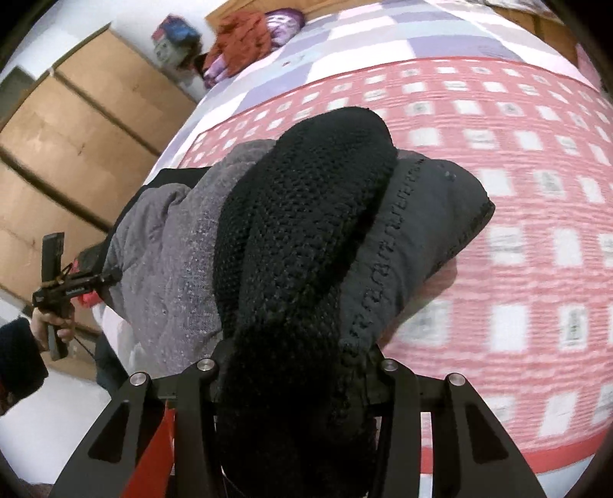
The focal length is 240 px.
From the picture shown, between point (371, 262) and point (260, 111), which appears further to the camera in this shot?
point (260, 111)

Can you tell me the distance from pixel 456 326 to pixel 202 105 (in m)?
1.51

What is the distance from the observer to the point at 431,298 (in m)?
0.17

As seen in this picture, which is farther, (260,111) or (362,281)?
(260,111)

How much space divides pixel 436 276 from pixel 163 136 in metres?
2.27

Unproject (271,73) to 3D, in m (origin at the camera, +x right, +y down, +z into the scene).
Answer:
(-0.117, -0.720, 0.707)

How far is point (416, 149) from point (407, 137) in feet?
0.09

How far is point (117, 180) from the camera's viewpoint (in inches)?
54.43

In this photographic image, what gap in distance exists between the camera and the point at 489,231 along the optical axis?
0.16 m

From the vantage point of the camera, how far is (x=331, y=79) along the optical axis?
441mm

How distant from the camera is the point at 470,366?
130 millimetres

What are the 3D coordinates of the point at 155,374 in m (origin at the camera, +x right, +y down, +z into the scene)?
(-0.258, 0.205, 0.324)

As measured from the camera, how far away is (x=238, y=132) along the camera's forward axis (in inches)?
21.40

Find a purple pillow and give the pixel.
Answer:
(285, 26)

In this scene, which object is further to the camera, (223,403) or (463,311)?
(463,311)

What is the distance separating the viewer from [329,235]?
8.4 centimetres

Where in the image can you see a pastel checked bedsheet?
(383, 34)

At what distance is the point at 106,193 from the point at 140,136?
0.58 meters

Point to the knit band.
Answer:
(302, 214)

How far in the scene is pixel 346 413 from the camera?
0.07 m

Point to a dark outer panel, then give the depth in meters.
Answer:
(421, 222), 0.096 meters
